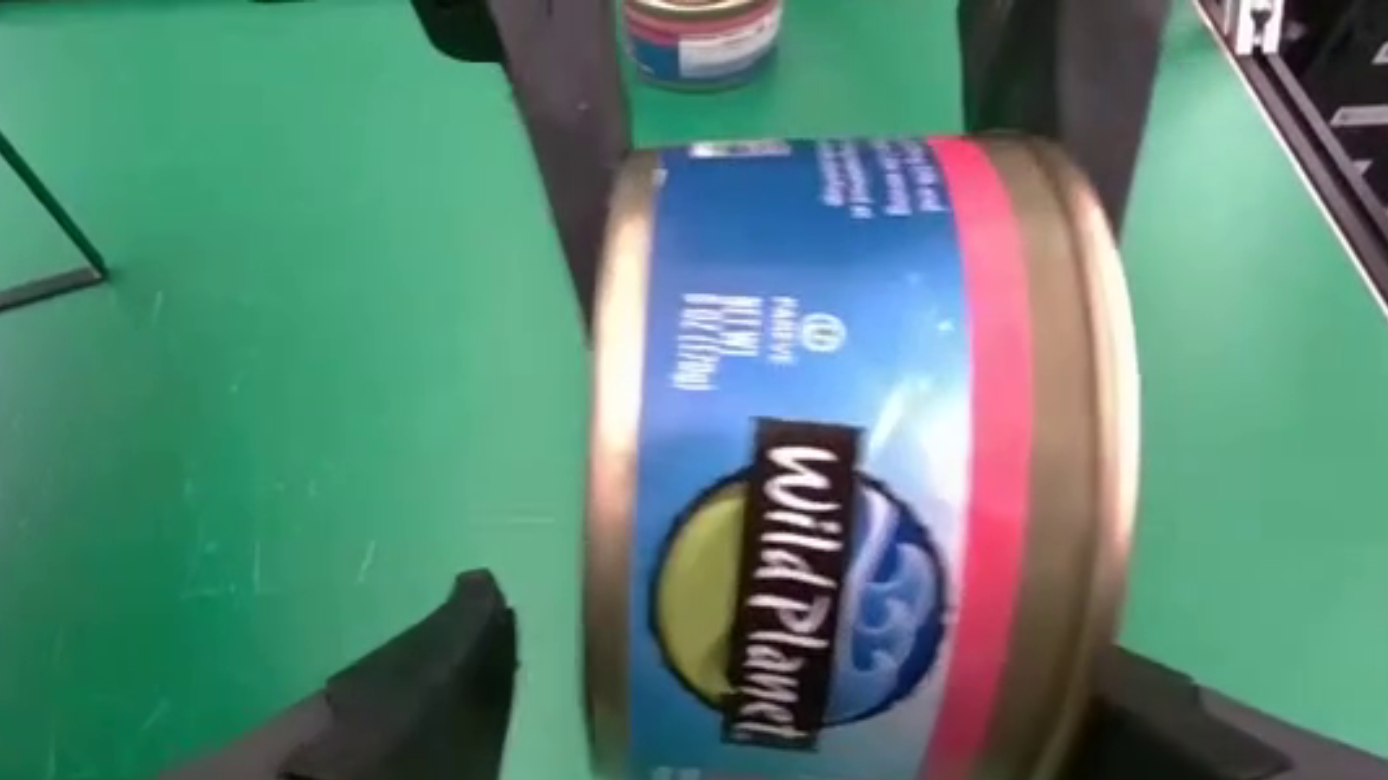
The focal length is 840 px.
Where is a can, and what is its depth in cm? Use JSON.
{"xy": [864, 412], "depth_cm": 7.2}
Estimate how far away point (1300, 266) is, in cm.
33.6
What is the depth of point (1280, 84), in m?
0.400
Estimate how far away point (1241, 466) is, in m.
0.287
